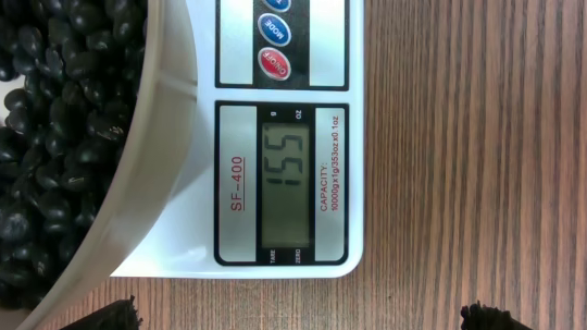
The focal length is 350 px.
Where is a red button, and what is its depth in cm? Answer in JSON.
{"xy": [273, 63], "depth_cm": 14.7}
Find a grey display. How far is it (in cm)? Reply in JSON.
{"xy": [286, 179], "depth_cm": 14.8}
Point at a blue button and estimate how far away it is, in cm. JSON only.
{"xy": [275, 25], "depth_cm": 14.8}
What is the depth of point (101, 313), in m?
0.082
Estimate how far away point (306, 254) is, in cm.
14.8
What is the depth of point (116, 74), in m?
0.133
